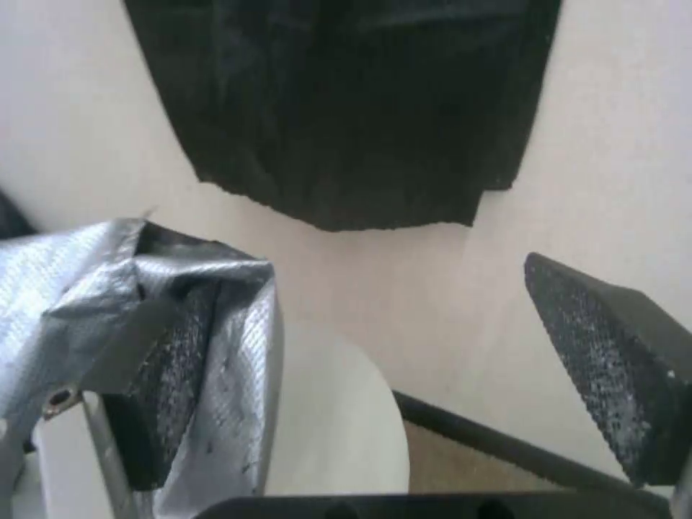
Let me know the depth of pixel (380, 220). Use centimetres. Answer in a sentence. The depth of pixel (380, 220) is 31.4 centimetres.
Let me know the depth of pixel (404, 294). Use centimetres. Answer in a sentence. The depth of pixel (404, 294) is 46.5 centimetres.
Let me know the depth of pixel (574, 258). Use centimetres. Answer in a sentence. The depth of pixel (574, 258) is 33.8 centimetres.
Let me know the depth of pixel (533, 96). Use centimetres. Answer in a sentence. The depth of pixel (533, 96) is 25.5 centimetres.
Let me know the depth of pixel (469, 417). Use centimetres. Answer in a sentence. The depth of pixel (469, 417) is 58.9 centimetres.
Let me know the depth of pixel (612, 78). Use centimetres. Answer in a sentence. The depth of pixel (612, 78) is 24.1 centimetres.
